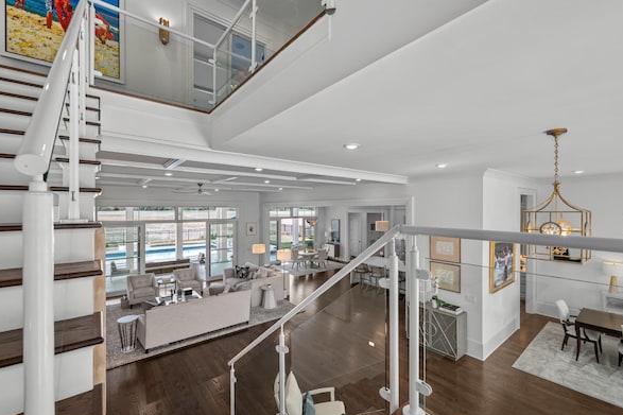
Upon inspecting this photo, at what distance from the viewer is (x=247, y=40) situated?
2.42 metres

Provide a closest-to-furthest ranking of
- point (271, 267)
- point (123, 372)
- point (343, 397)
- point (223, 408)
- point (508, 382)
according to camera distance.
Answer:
point (508, 382)
point (343, 397)
point (223, 408)
point (123, 372)
point (271, 267)

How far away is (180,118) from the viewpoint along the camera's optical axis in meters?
2.78

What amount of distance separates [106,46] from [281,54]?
110 inches

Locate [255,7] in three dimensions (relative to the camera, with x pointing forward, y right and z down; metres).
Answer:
(2.26, -0.47, -1.66)

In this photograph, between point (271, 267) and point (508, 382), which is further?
point (271, 267)

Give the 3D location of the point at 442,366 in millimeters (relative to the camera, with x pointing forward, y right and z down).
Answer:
(1810, 887, 1081)

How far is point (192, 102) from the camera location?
9.75 ft

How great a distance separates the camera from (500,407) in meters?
1.25

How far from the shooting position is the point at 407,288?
1388 mm

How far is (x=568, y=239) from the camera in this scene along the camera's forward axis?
2.62 ft

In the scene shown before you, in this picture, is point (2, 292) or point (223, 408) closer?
point (2, 292)

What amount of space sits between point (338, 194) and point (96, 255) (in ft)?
19.8

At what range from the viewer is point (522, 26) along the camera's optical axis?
93 centimetres

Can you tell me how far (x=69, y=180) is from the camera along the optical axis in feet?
4.65

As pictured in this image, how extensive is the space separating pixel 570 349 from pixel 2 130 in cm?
320

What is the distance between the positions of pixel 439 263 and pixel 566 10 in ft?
4.02

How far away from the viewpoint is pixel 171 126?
8.92 feet

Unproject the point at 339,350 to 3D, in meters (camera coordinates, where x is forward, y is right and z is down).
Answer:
(3.84, 0.40, 2.05)

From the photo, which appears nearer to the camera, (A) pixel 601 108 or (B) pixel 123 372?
(A) pixel 601 108

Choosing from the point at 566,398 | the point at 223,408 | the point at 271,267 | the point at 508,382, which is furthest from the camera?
the point at 271,267

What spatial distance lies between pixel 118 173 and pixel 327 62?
194 inches

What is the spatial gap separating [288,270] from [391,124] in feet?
31.3
